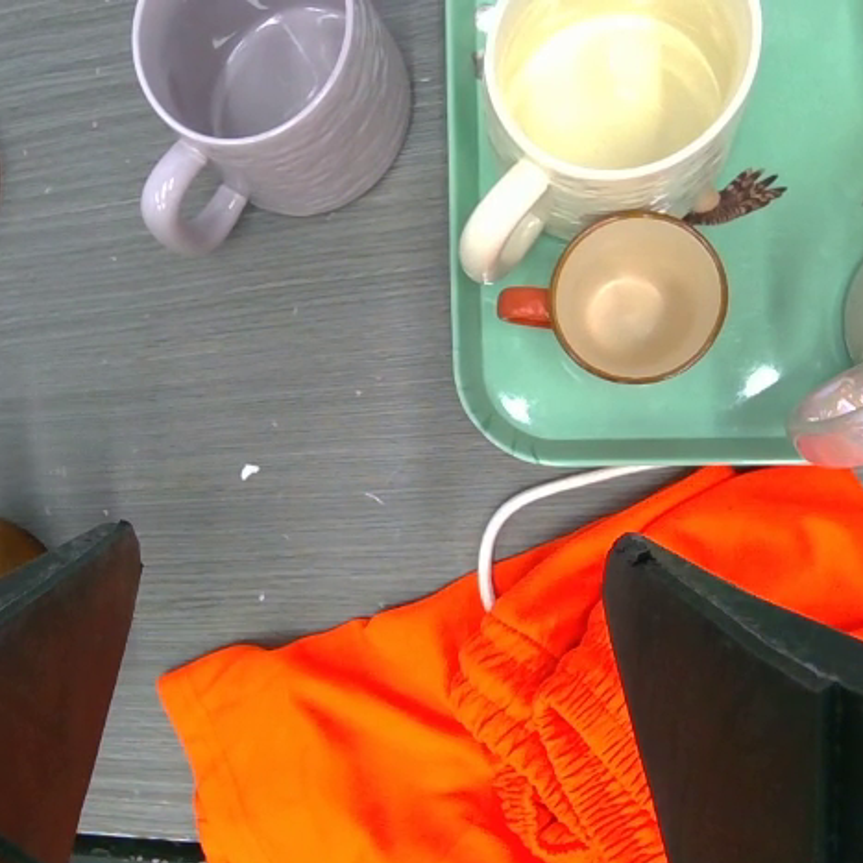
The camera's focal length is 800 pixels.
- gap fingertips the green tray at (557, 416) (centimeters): 23.0
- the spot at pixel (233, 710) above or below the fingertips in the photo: below
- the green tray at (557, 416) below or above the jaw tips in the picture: above
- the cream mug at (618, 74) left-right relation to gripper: right
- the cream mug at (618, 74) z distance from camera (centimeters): 34.5
